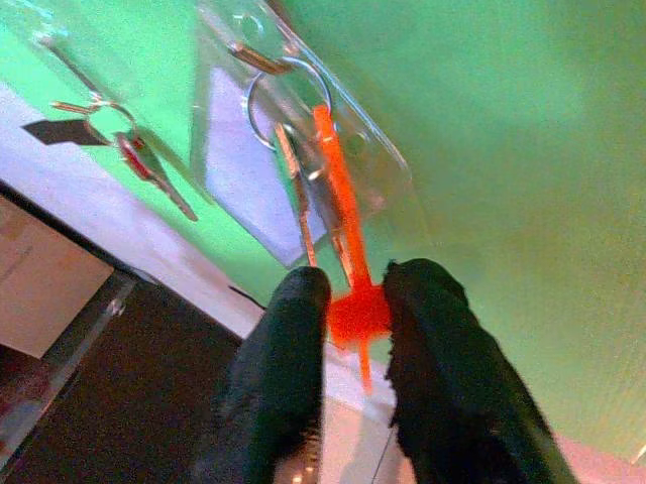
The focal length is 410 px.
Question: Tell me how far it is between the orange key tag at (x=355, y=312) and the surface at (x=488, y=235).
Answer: The distance is about 4.4 centimeters.

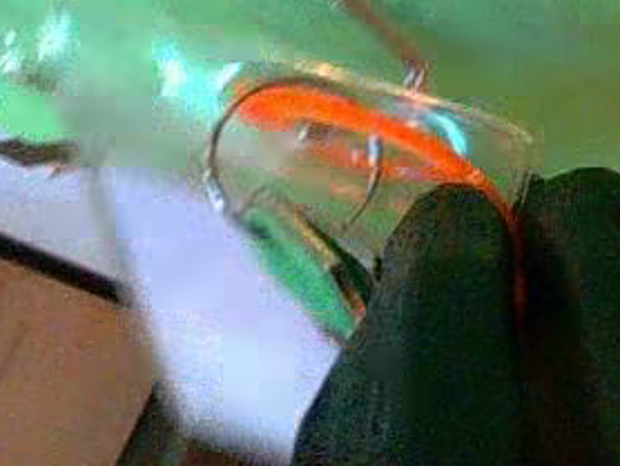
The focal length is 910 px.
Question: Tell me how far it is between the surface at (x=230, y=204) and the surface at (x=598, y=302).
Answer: The distance is about 6.7 centimeters.

